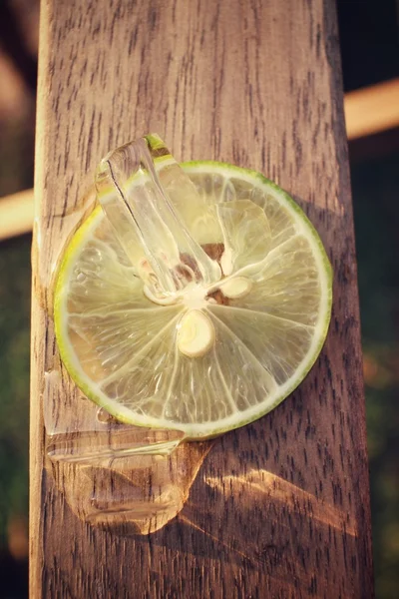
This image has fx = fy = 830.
Camera distance of the spot at pixel (216, 181)? 14.9 centimeters
What distance separates the spot at pixel (226, 43) from the lime slice at pixel (200, 323)? 5.7 centimeters
Report the depth value at the lime slice at pixel (200, 323). 14.3 centimeters
What is the depth value of the spot at pixel (226, 43)? 16.1 centimeters
How much distance separates the camera from the spot at pixel (321, 361)? 14.9 centimeters
